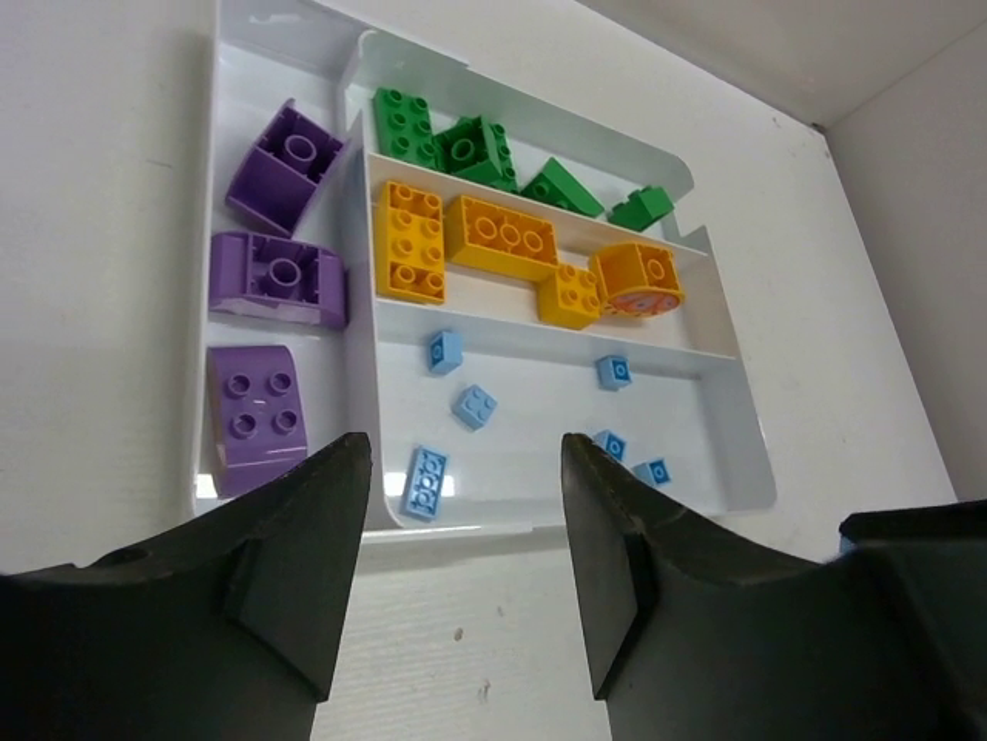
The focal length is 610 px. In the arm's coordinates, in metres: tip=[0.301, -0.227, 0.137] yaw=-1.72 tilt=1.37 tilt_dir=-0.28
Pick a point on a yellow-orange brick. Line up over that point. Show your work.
Yellow-orange brick: pixel (409, 255)
Spot straight below the gripper: (319, 535)
Error right in the picture ≈ 0.020 m
Error up in the picture ≈ 0.131 m
Picture right, in the arm's axes = (cos(yaw), sin(yaw)) = (cos(-1.72), sin(-1.72)) = (-0.149, -0.989)
Picture up, in the arm's axes = (-sin(yaw), cos(yaw)) = (0.989, -0.149)
Move = error right · picture right + error up · picture up = 0.020 · (-0.149, -0.989) + 0.131 · (0.989, -0.149) = (0.127, -0.039) m
Goal = tip + move = (0.301, -0.227) + (0.127, -0.039) = (0.428, -0.266) m
Length of the move = √(0.127² + (-0.039)²) = 0.133 m
Lined up before moving (within 0.02 m)? 0.133 ≥ 0.02, so no
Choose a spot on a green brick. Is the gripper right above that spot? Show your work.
Green brick: pixel (403, 116)
Spot straight below the gripper: (319, 535)
Error right in the picture ≈ 0.012 m
Error up in the picture ≈ 0.225 m
Picture right, in the arm's axes = (cos(yaw), sin(yaw)) = (cos(-1.72), sin(-1.72)) = (-0.149, -0.989)
Picture up, in the arm's axes = (-sin(yaw), cos(yaw)) = (0.989, -0.149)
Move = error right · picture right + error up · picture up = 0.012 · (-0.149, -0.989) + 0.225 · (0.989, -0.149) = (0.221, -0.045) m
Goal = tip + move = (0.301, -0.227) + (0.221, -0.045) = (0.522, -0.272) m
Length of the move = √(0.221² + (-0.045)²) = 0.226 m
Lined up (within 0.02 m)? 0.226 ≥ 0.02, so no
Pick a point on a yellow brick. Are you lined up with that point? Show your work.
Yellow brick: pixel (491, 238)
Spot straight below the gripper: (319, 535)
Error right in the picture ≈ 0.065 m
Error up in the picture ≈ 0.158 m
Picture right, in the arm's axes = (cos(yaw), sin(yaw)) = (cos(-1.72), sin(-1.72)) = (-0.149, -0.989)
Picture up, in the arm's axes = (-sin(yaw), cos(yaw)) = (0.989, -0.149)
Move = error right · picture right + error up · picture up = 0.065 · (-0.149, -0.989) + 0.158 · (0.989, -0.149) = (0.147, -0.088) m
Goal = tip + move = (0.301, -0.227) + (0.147, -0.088) = (0.448, -0.315) m
Length of the move = √(0.147² + (-0.088)²) = 0.171 m
Lined up (within 0.02 m)? 0.171 ≥ 0.02, so no
